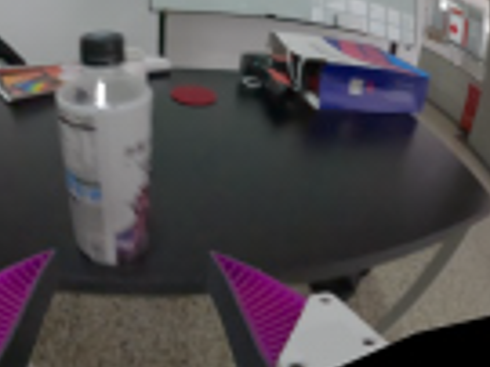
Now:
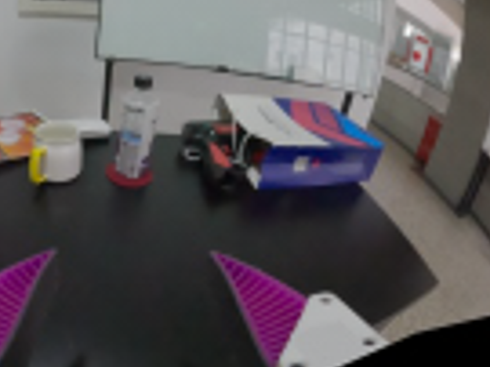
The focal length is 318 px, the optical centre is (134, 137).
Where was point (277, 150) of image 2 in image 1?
[333, 68]
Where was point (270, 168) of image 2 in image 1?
[327, 89]
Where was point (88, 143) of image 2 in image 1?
[151, 76]
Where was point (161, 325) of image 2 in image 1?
[241, 210]
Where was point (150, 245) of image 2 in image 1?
[221, 146]
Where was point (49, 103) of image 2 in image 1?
hidden
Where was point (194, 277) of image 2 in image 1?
[269, 171]
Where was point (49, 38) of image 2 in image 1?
[99, 6]
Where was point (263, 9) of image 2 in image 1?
out of view
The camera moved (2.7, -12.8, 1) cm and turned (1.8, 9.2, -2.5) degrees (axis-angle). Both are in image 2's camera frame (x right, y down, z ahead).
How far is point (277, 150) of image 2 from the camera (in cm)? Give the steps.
In image 1: (333, 68)
Lens distortion: too large to triangulate
Depth ≈ 58.1 cm
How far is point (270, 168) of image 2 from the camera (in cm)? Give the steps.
In image 1: (327, 89)
Lens distortion: too large to triangulate
Depth ≈ 60.0 cm
